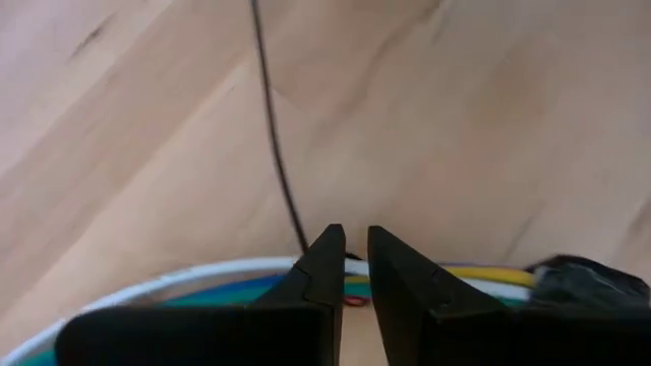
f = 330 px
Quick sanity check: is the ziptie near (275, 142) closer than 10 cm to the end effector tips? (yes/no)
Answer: yes
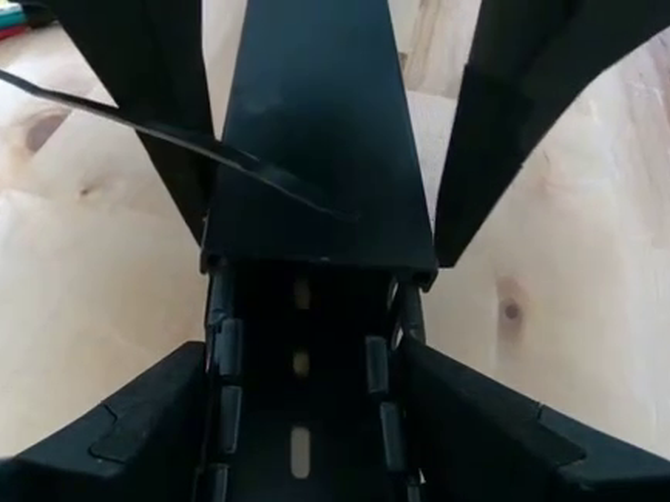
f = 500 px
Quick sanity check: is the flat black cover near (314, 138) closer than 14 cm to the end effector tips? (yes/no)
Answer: yes
